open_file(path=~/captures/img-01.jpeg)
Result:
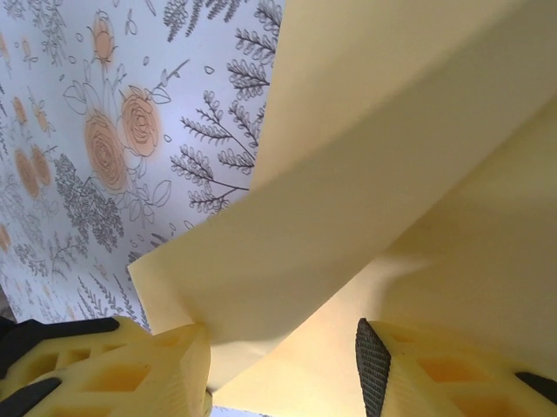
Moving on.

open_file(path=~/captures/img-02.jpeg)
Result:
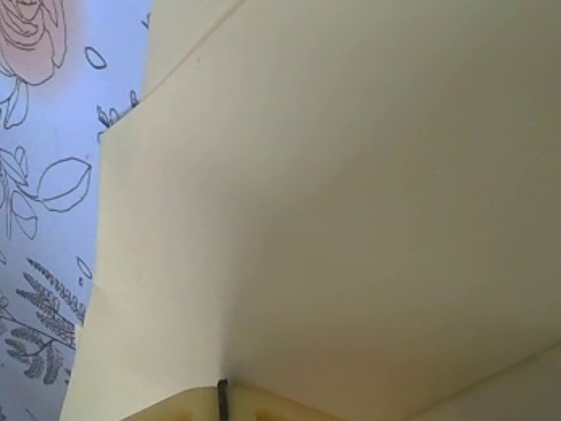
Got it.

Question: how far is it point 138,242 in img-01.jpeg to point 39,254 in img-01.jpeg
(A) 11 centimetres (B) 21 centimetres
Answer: (B)

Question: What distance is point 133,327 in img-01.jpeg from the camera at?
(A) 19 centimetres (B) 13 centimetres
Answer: (B)

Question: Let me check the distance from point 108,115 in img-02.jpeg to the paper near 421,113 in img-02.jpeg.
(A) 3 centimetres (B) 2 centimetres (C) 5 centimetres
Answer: (C)

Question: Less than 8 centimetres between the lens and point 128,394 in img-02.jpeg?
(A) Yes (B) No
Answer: (B)

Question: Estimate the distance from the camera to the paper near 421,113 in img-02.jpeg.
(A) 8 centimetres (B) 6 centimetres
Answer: (B)

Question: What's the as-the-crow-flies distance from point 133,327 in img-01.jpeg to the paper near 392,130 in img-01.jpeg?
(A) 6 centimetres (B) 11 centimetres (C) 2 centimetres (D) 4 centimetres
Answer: (B)

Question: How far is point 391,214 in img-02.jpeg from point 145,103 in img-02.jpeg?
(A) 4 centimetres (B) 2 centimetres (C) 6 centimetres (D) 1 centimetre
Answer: (A)

